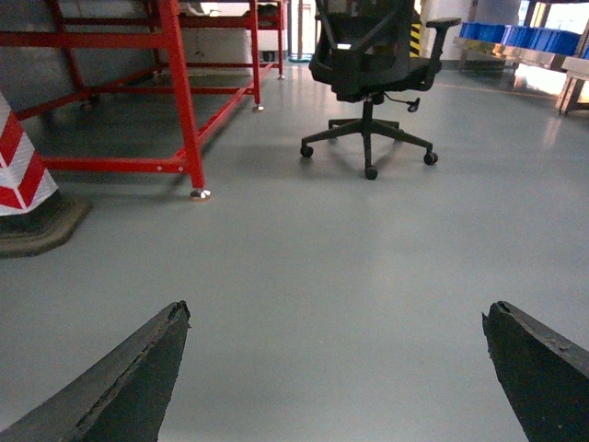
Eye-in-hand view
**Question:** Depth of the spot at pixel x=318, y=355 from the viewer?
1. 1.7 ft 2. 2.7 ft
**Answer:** 2

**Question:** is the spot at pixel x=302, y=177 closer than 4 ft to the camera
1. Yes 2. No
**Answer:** 2

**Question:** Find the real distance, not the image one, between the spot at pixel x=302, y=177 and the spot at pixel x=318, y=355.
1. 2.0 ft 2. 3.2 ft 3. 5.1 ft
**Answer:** 2

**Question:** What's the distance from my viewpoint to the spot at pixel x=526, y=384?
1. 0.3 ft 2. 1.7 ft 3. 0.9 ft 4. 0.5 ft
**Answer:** 1

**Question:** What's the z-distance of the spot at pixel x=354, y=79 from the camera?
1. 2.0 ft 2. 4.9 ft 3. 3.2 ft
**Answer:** 2

